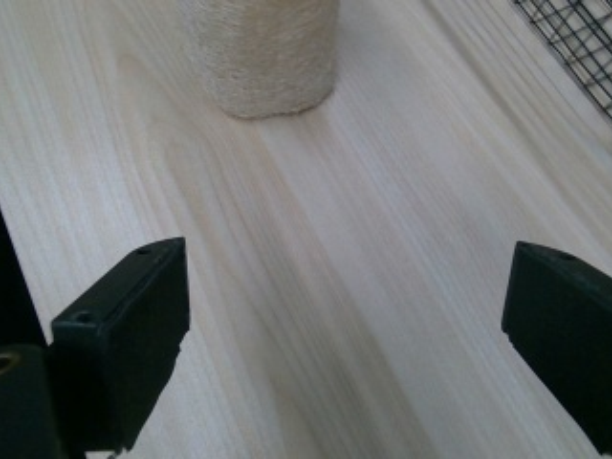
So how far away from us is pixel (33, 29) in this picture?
About 18.7 cm.
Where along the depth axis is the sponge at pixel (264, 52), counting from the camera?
About 14.0 cm.
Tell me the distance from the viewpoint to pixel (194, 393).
About 14.7 cm.
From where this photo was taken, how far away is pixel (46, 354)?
About 6.3 cm.
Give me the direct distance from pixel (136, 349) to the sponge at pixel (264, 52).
About 10.7 cm.
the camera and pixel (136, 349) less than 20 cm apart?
Yes.
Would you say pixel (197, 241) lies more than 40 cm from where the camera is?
No.
